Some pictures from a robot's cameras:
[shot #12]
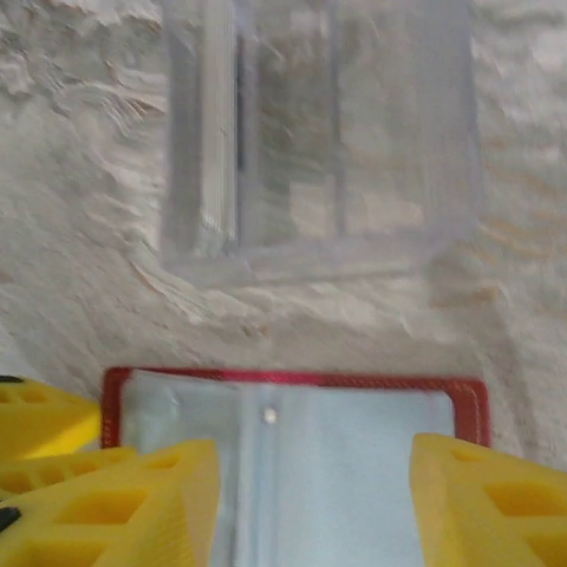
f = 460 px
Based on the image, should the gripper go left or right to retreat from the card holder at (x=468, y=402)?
left
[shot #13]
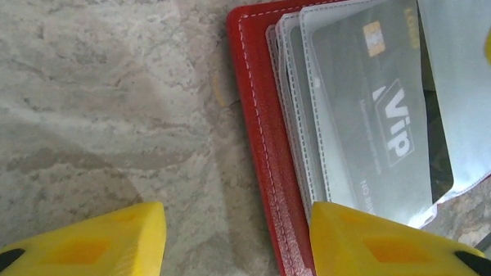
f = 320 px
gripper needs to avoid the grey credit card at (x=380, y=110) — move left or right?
left
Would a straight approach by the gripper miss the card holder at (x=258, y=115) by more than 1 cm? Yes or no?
Yes.
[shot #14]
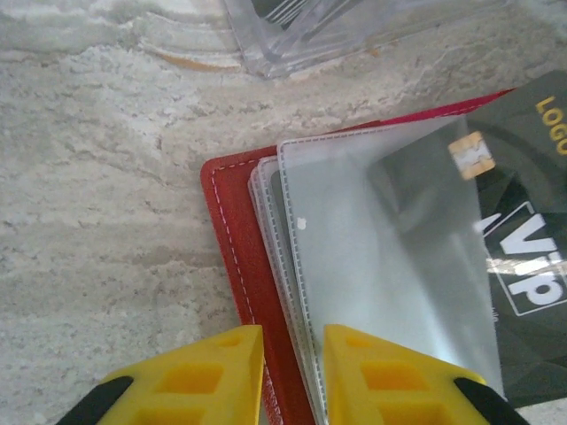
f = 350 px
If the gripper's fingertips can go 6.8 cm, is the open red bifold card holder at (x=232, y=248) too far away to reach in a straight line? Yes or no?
No.
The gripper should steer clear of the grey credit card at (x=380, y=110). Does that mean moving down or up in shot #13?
down
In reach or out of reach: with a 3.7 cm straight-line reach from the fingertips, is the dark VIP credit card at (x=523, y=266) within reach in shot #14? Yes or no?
No.
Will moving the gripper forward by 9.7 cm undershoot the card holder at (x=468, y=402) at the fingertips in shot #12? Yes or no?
No.
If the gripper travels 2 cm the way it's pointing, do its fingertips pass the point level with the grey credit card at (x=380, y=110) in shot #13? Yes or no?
No.
